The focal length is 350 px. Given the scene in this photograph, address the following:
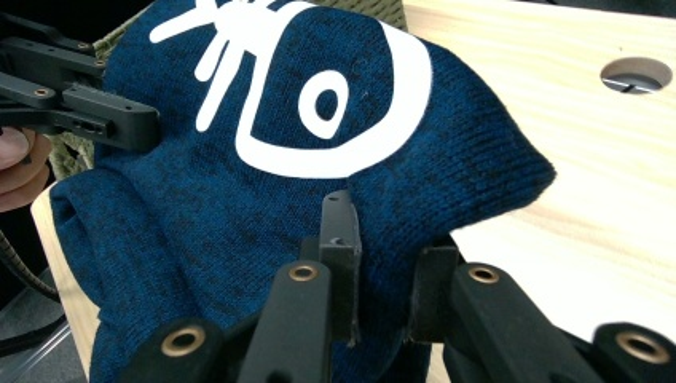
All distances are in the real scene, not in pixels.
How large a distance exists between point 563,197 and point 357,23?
9.51 inches

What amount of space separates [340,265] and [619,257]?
247mm

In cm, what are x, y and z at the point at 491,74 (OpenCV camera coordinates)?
(16.2, -12.3, 36.3)

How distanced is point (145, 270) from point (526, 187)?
0.13 metres

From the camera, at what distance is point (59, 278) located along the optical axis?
392 millimetres

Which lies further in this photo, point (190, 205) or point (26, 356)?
point (26, 356)

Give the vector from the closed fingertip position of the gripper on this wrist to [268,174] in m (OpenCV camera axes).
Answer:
(-0.032, -0.012, 0.006)

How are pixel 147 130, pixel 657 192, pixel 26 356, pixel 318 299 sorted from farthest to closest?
pixel 26 356 → pixel 657 192 → pixel 147 130 → pixel 318 299

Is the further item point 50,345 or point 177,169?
point 50,345

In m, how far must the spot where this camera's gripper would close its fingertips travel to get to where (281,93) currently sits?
0.05

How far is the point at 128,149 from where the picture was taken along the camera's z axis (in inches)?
6.61

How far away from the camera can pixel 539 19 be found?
386 mm

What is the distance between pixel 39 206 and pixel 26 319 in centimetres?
104.0

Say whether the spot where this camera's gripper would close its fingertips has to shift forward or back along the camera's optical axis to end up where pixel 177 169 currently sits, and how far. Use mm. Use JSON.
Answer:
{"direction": "forward", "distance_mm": 48}

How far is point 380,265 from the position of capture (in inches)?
3.17

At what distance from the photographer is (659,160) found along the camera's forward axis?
259 millimetres

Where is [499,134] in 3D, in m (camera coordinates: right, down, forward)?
(0.036, -0.012, 0.076)

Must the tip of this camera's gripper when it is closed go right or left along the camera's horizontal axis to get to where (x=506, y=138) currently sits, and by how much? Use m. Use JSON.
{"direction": "right", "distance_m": 0.028}

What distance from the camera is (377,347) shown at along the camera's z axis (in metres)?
0.09

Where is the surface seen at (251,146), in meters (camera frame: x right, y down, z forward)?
(-0.032, -0.017, 0.128)

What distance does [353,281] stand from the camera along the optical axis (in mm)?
75

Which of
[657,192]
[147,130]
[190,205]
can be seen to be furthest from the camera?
[657,192]

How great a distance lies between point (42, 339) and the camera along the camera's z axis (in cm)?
115.5

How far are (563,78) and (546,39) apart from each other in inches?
2.59

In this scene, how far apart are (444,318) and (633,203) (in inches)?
10.00

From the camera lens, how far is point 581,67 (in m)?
0.33

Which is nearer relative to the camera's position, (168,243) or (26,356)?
(168,243)
